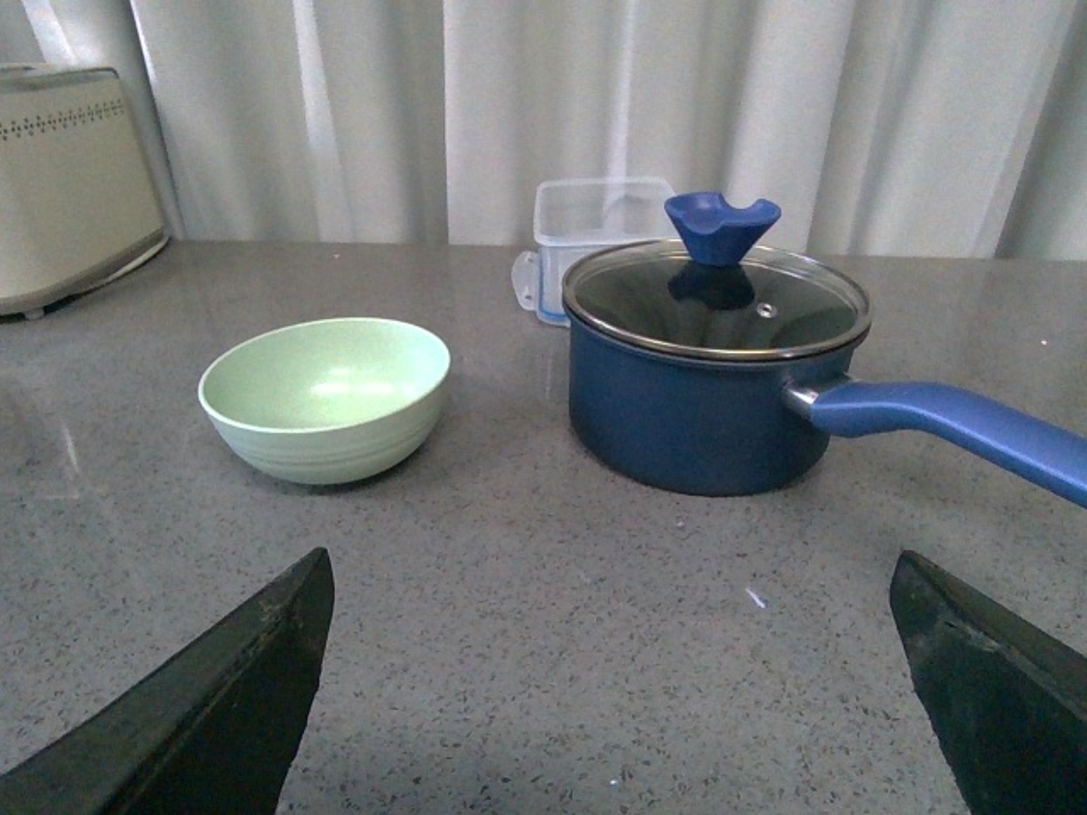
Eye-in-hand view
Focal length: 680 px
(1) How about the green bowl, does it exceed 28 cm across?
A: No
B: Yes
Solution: A: No
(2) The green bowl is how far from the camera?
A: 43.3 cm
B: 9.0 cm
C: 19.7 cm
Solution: A: 43.3 cm
